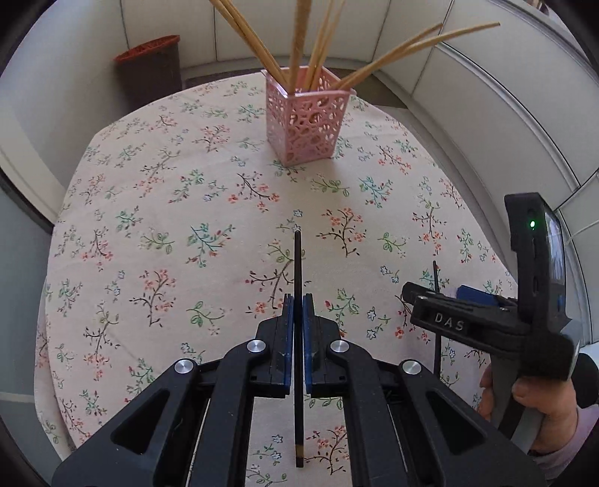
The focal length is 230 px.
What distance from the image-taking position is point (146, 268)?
0.637 ft

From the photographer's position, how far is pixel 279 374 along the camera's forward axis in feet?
0.205

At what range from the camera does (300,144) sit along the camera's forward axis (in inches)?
9.50

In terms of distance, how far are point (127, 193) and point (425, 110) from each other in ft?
3.422

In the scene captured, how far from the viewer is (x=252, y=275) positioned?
206 millimetres

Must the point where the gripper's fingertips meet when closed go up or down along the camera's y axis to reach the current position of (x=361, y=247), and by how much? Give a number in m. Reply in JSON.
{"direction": "up", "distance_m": 0.033}

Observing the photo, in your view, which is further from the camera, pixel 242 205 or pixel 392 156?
pixel 392 156

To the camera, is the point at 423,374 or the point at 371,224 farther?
the point at 371,224

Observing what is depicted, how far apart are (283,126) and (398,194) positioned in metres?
0.162

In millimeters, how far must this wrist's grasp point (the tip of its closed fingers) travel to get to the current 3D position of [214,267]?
109

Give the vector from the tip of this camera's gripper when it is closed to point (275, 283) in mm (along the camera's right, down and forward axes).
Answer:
(-21, 0, 75)

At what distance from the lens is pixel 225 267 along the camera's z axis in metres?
0.206

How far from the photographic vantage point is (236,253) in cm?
21.3

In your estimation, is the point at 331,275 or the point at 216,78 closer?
the point at 331,275

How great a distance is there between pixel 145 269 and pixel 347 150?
286 mm

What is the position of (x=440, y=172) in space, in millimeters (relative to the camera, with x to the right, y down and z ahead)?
(222, -114, 302)

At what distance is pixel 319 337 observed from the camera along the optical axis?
3.10 inches

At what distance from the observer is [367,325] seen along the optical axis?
19.7 centimetres

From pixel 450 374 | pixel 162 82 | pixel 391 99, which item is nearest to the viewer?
pixel 450 374

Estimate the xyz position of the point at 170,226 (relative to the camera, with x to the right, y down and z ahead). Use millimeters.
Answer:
(-137, -20, 217)

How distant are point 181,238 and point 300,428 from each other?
0.650 ft

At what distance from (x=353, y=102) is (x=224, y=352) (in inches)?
16.56

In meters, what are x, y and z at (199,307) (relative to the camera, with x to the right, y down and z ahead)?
(-0.089, 0.055, 0.187)

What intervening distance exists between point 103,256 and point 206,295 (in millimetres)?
141

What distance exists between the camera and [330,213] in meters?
0.244

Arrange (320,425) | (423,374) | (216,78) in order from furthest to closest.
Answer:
1. (216,78)
2. (320,425)
3. (423,374)

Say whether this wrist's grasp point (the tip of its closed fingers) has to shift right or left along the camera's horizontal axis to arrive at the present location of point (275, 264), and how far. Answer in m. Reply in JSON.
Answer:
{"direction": "left", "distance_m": 0.022}
